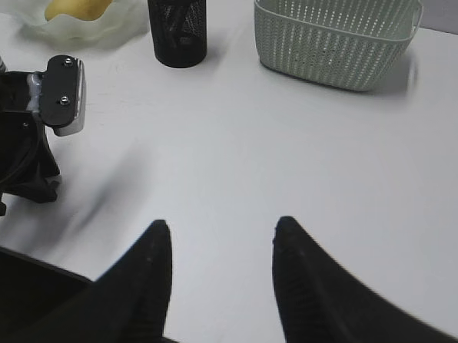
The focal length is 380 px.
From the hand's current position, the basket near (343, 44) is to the right.
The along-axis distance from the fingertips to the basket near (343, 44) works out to 368 millimetres.
